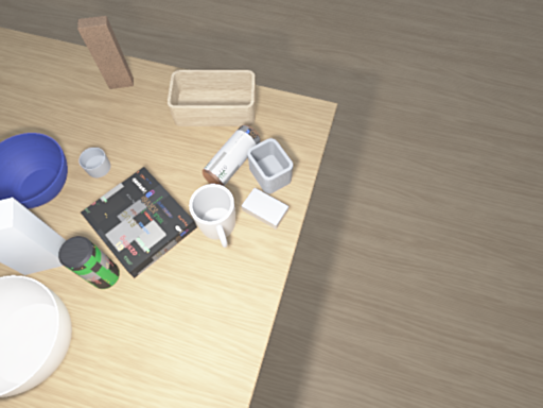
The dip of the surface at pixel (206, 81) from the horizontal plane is 90°.
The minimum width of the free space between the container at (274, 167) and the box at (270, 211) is 1.2 centimetres.
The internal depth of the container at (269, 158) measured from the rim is 5.1 centimetres.
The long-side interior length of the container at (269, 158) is 7.1 centimetres.
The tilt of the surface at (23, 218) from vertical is 0°.
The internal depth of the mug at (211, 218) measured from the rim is 8.2 centimetres.
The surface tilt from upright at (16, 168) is 37°.
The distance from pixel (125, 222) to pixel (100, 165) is 14.3 centimetres.
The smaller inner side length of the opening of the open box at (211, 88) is 9.0 centimetres.
